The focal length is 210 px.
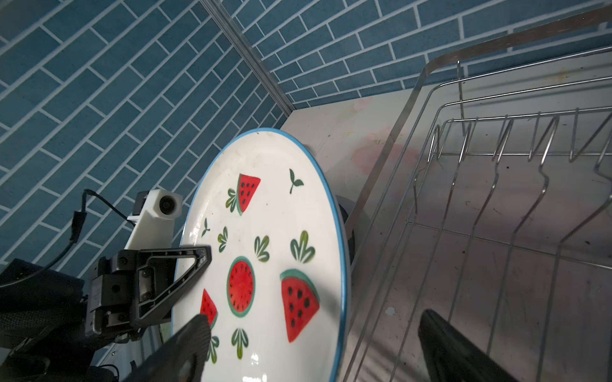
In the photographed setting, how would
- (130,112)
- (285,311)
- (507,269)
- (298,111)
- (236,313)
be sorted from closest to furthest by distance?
1. (285,311)
2. (236,313)
3. (507,269)
4. (130,112)
5. (298,111)

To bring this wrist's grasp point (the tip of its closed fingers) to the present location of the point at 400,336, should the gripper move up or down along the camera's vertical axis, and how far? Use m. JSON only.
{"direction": "down", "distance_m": 0.093}

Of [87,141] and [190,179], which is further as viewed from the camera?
[190,179]

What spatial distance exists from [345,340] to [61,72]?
729mm

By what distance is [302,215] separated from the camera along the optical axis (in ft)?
0.418

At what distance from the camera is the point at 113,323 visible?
0.578ft

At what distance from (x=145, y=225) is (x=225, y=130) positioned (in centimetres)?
53.5

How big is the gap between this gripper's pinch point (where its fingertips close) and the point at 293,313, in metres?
0.031

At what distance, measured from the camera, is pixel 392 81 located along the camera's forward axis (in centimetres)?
51.3

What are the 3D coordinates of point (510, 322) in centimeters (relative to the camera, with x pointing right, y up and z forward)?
(18.5, -10.6, 19.8)

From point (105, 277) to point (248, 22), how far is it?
0.684m

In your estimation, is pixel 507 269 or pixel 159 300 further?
pixel 507 269

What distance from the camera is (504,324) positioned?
200mm

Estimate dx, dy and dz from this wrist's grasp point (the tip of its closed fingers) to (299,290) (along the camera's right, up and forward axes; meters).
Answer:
(-0.006, 0.003, 0.027)

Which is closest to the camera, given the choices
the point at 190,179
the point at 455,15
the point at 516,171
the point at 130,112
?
the point at 516,171

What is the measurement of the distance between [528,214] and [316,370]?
0.874ft

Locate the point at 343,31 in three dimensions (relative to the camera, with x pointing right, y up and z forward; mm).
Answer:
(72, 353, 479)

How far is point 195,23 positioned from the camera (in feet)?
1.968

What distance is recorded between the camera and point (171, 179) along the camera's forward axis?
0.620m

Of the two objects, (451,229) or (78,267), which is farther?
(78,267)

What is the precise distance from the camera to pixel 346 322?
9.3cm

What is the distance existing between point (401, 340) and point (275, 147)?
0.775 ft

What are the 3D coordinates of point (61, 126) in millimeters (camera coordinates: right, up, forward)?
(-546, 153, 471)

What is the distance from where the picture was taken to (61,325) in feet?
0.661

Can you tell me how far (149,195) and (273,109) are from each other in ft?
2.104

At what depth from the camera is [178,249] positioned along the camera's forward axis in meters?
0.201

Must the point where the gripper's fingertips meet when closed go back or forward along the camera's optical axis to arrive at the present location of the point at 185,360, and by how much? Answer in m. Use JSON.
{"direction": "back", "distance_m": 0.018}
